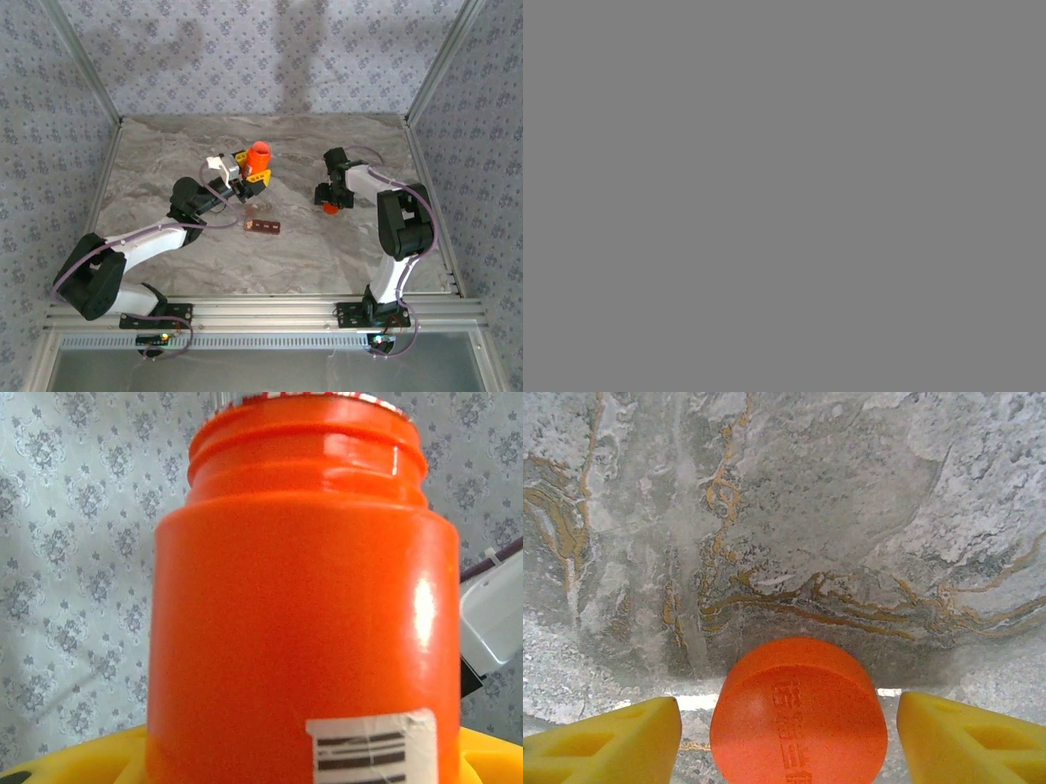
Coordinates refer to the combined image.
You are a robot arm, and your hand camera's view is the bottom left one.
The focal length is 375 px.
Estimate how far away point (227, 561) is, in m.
0.050
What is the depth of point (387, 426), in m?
0.060
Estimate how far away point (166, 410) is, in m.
0.691
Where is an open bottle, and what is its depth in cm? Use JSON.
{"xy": [294, 605], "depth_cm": 4.9}
